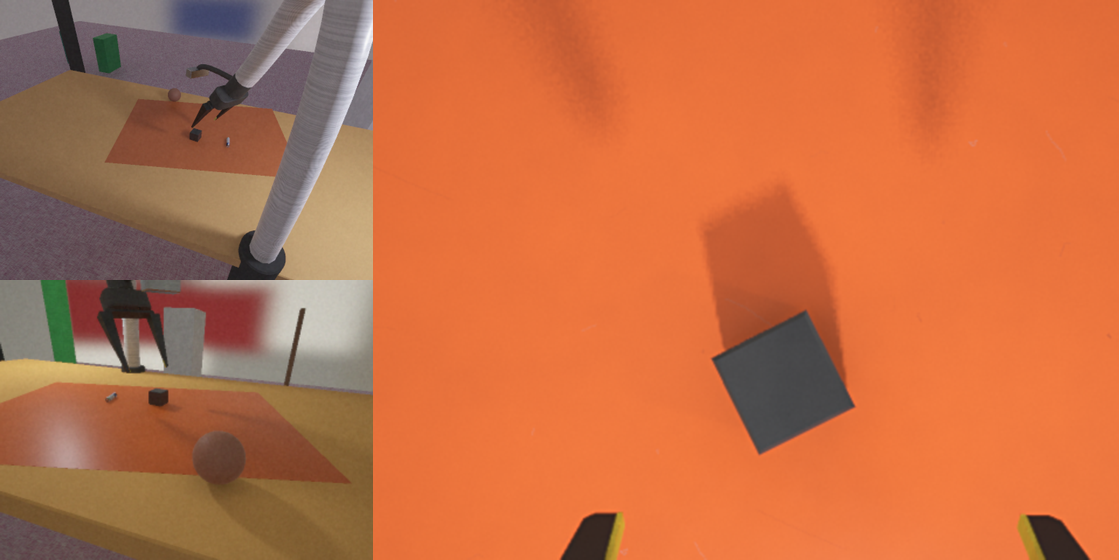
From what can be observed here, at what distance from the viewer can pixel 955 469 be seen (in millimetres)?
203

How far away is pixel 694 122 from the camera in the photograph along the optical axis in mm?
216

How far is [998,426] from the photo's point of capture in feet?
0.662

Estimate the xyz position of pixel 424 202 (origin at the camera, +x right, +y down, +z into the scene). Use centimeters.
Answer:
(-11.2, -2.7, 22.3)

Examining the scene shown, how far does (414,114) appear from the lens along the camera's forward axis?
0.738ft

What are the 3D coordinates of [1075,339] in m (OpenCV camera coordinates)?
(0.107, 0.019, 0.201)

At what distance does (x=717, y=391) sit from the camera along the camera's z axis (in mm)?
211

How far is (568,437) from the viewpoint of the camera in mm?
215

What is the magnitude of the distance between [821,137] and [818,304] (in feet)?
0.184

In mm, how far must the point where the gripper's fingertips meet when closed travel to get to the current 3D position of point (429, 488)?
150

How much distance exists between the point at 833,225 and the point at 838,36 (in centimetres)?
6.5

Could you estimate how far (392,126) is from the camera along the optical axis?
8.87 inches

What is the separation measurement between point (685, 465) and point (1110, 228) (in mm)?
160

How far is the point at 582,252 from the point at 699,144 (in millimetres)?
54

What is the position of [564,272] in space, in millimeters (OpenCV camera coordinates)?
(-62, -2, 217)

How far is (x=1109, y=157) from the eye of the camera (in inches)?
7.97

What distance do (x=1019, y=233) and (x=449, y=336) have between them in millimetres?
196

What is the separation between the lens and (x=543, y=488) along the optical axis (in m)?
0.215

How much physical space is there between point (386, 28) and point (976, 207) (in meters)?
0.215
